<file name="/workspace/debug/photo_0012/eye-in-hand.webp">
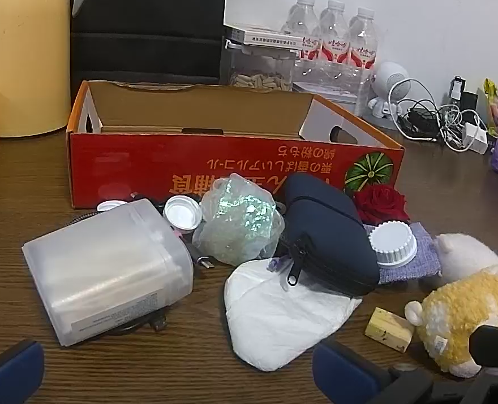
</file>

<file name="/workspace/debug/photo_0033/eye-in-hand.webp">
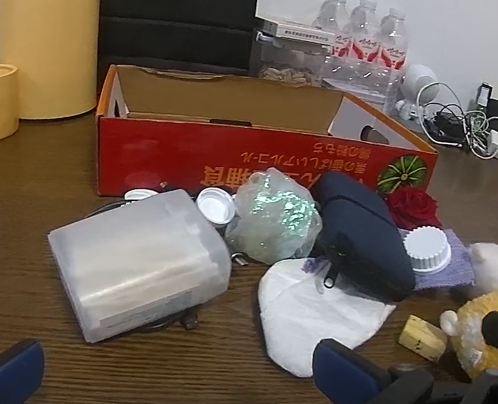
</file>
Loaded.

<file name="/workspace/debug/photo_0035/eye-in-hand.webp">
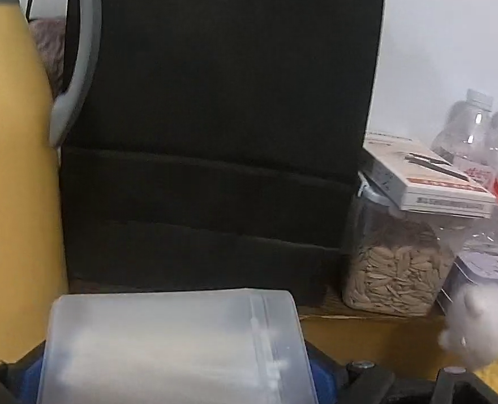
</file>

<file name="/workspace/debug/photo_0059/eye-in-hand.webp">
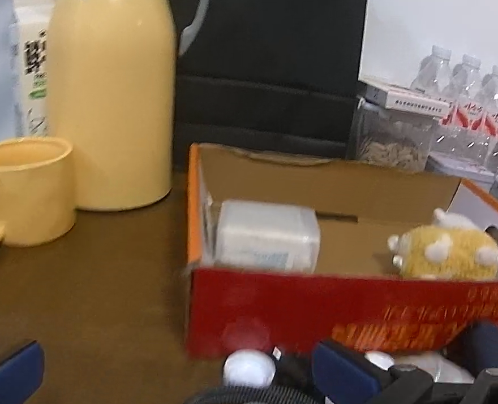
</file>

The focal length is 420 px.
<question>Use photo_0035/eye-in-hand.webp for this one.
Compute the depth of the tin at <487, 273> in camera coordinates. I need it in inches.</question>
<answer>14.8 inches</answer>
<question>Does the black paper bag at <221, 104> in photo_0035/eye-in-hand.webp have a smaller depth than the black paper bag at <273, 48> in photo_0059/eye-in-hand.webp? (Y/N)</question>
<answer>Y</answer>
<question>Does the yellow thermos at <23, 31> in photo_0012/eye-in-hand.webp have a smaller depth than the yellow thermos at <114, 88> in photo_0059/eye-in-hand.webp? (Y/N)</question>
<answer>N</answer>
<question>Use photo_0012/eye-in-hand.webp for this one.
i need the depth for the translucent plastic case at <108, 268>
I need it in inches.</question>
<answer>8.2 inches</answer>
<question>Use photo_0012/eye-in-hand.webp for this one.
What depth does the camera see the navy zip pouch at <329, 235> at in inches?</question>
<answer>11.1 inches</answer>
